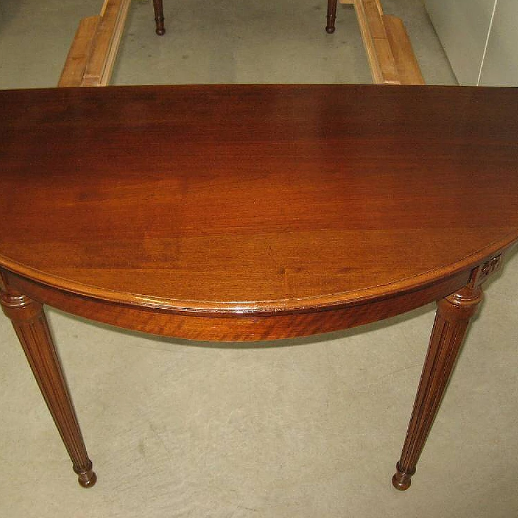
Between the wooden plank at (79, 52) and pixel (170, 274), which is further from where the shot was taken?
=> The wooden plank at (79, 52).
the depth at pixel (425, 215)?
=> 1.92m.
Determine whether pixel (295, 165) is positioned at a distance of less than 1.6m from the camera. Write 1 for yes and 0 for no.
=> 0
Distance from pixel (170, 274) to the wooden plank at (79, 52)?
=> 1.28m.
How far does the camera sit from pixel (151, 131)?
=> 2.13m.
